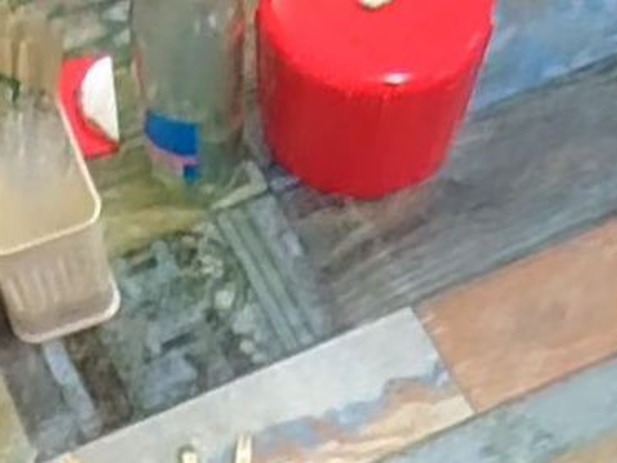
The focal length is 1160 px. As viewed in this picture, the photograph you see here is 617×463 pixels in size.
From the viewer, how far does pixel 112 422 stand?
28.85 inches

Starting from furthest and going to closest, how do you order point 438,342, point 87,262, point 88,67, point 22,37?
point 88,67 > point 438,342 > point 87,262 > point 22,37

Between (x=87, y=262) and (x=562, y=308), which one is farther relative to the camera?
(x=562, y=308)

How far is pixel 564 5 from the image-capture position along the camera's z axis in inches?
36.32

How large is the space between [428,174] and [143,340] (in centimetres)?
23.5

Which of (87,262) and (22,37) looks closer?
(22,37)

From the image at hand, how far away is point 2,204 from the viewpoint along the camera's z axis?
0.67m

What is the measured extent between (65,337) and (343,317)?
0.19m

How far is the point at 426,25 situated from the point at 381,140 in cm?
8.5

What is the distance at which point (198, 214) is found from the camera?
810 millimetres

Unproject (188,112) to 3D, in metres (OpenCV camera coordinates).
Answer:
(-0.085, -0.084, 0.819)

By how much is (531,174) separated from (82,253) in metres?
0.33

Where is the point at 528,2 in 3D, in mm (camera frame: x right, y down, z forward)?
(165, -173, 924)

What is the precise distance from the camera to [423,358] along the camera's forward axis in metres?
0.76

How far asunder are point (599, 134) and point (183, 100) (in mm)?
296

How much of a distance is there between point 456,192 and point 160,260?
0.21m

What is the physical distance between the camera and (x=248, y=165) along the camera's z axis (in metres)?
0.83

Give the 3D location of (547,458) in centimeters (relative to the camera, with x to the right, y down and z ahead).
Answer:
(14.8, 14.2, 73.9)

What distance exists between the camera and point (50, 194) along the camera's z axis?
67.1cm

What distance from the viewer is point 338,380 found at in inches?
29.67

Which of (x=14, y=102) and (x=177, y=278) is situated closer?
(x=14, y=102)

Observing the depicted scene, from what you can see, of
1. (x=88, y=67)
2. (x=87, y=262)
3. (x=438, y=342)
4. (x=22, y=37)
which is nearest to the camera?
(x=22, y=37)

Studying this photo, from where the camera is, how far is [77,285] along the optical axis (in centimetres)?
69.9
